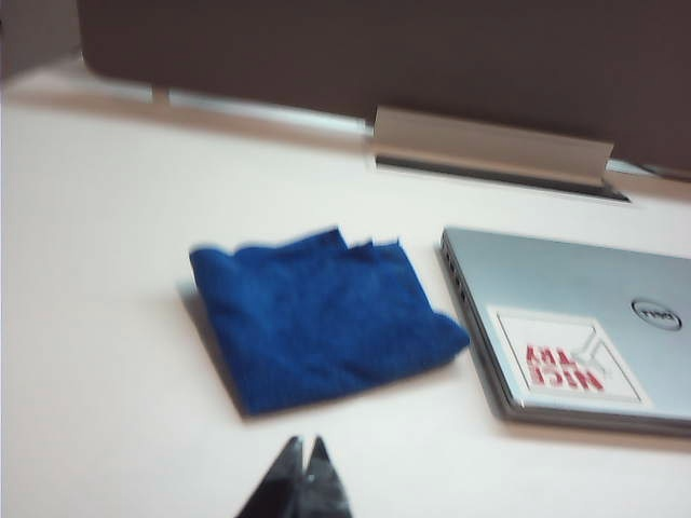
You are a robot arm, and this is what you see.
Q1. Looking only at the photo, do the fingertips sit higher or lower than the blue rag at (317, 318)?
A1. Lower

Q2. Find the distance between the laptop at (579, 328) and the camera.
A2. 37.8 centimeters

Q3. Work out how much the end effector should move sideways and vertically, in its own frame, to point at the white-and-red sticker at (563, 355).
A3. Right 15.3 centimeters / down 14.6 centimeters

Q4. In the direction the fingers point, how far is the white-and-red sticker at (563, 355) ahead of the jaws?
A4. 20.6 centimeters

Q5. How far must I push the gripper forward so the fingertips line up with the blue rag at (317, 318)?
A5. 21.6 centimeters

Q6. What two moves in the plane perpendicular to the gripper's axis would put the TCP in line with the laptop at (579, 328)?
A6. Right 17.9 centimeters / down 15.0 centimeters

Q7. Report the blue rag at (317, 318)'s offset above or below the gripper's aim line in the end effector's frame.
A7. Down 12.3 centimeters

